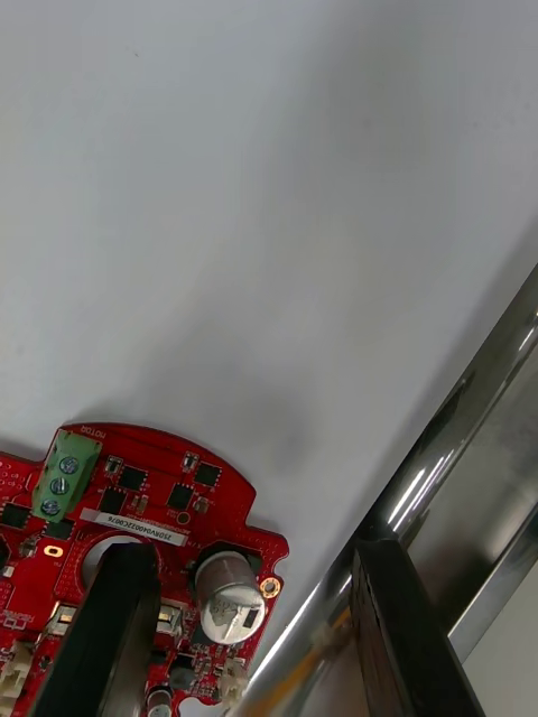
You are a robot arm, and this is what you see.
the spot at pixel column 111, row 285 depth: 103 mm
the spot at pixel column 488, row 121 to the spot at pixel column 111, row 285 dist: 104 mm
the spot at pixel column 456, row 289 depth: 121 mm
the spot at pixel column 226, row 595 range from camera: 102 mm
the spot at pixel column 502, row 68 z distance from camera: 110 mm
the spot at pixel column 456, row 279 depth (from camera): 120 mm
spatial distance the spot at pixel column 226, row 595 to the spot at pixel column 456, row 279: 100 mm
